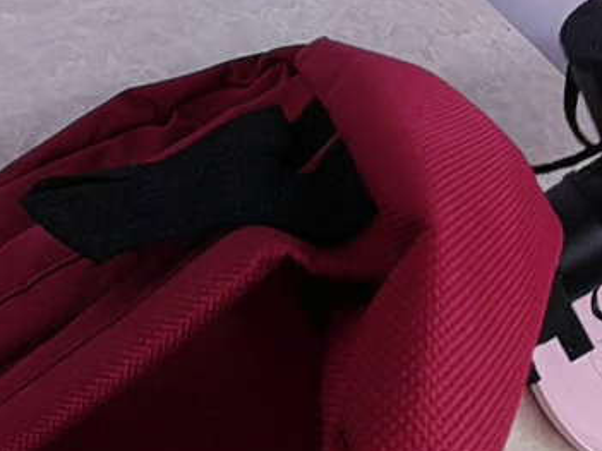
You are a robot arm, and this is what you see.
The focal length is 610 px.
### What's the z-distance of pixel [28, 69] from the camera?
0.413 m

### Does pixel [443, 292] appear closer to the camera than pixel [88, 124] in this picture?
yes

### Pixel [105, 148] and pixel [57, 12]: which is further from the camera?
pixel [57, 12]

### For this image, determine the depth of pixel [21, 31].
0.430 m

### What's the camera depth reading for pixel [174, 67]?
0.459 m

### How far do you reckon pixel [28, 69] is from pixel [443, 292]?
0.422 m

